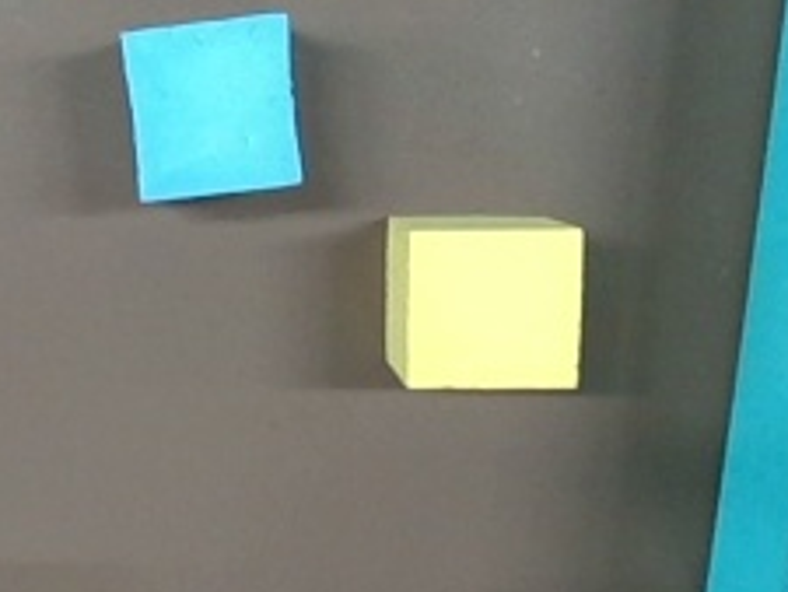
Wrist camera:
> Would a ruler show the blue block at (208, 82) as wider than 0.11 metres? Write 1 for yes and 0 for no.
0
